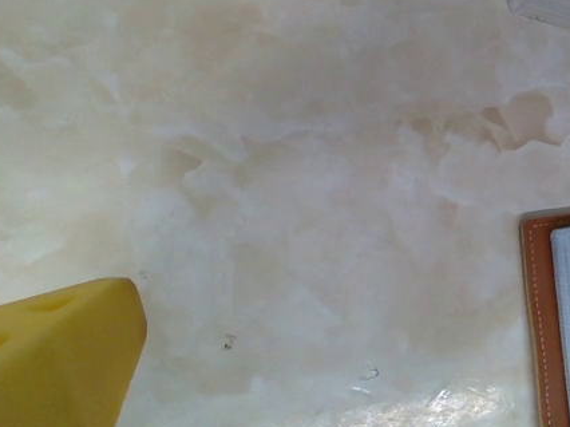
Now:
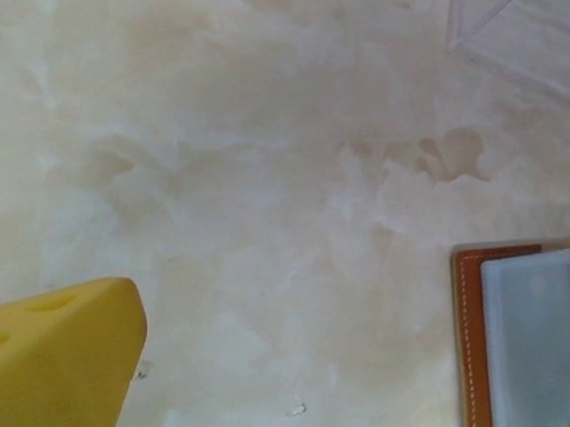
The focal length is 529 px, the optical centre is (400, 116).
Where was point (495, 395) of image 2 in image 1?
[569, 360]
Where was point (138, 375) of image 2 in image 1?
[224, 347]
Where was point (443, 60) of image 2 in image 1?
[505, 22]
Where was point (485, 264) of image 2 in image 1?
[555, 232]
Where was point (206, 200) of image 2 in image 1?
[271, 187]
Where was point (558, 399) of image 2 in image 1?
out of view
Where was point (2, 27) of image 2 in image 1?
[74, 46]
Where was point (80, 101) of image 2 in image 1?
[149, 106]
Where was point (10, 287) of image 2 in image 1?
[110, 275]
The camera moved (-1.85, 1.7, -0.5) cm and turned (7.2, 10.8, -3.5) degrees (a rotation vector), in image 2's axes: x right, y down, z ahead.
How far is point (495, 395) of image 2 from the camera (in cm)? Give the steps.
In image 1: (569, 360)
Lens distortion: small
Without the rotation = (569, 360) rotated by (-7.2, -10.8, 3.5) degrees = (454, 442)
Parallax in y = 442 − 395 = 47 px
Pixels from centre = 442 − 116 = 326 px
Depth = (focal length × move down − pixels from centre × move ahead) ÷ parallax = (529 × 1.7 − 326 × (-0.5)) ÷ 47 = (899.3 − (-163)) ÷ 47 = 1062.3 ÷ 47 = 22.6 cm
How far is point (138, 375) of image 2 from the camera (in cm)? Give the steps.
In image 1: (224, 347)
Lens distortion: small
Without the rotation = (224, 347) rotated by (-7.2, -10.8, 3.5) degrees = (68, 442)
Parallax in x = 68 − 138 = -70 px
Pixels from centre = 68 − 400 = -332 px
Depth = (focal length × move right − pixels from centre × move ahead) ÷ parallax = (529 × (-1.85) − (-332) × (-0.5)) ÷ (-70) = (-978.65 − 166) ÷ (-70) = -1144.65 ÷ (-70) = 16.4 cm
